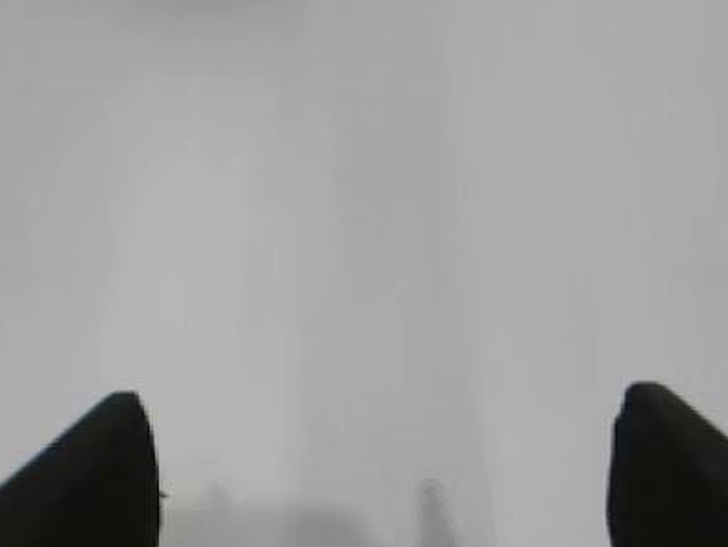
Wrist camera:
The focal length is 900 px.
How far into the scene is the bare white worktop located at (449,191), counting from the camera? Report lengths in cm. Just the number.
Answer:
35.7
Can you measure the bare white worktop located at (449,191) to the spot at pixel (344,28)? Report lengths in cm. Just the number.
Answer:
10.1
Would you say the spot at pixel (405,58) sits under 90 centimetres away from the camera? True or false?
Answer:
true
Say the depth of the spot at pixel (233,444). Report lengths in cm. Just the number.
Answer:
29.5
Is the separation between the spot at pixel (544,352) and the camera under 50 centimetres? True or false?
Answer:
true
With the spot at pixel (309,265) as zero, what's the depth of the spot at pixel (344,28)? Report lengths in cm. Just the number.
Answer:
7.1
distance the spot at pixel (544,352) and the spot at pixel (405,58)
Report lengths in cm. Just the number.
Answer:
15.3
